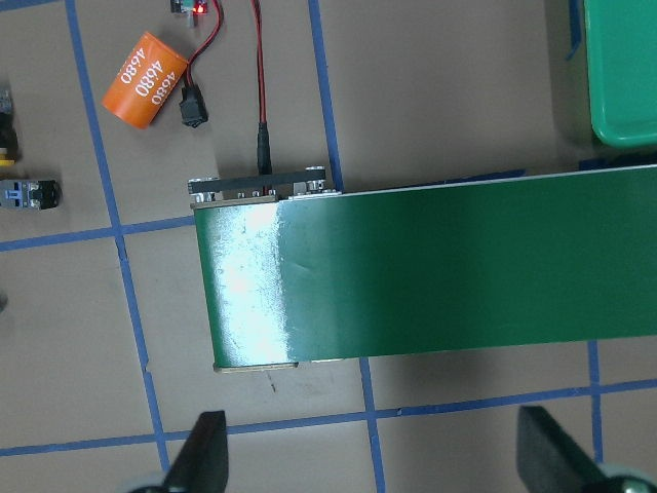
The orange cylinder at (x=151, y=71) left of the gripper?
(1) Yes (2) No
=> (1)
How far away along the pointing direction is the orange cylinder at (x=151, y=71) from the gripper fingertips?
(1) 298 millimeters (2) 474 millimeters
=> (1)
